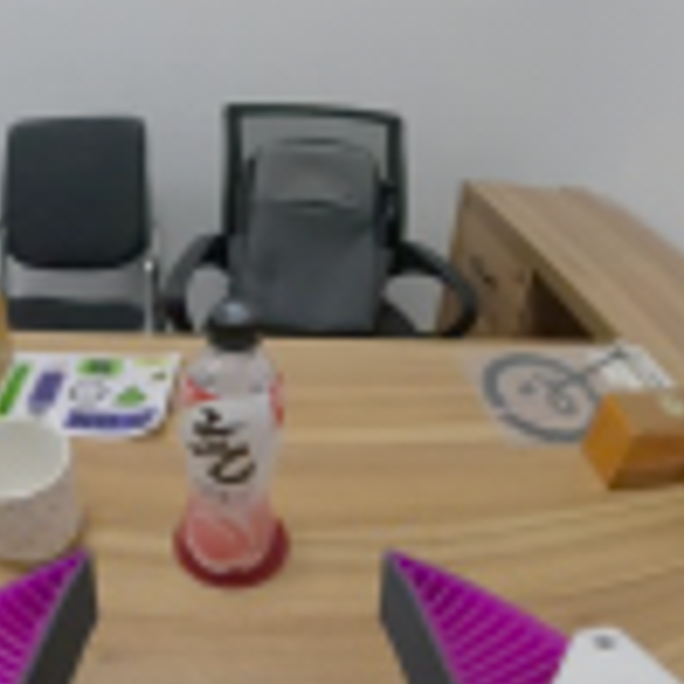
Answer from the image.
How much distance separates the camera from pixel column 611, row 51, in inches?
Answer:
56.8 in.
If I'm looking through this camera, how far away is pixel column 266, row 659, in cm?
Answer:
37.1 cm.
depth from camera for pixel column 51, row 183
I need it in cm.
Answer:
134.9 cm.
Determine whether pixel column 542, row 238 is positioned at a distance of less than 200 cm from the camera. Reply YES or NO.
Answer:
YES.
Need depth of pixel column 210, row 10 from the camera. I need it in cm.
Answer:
145.7 cm.
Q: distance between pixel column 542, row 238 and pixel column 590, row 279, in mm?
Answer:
186 mm.
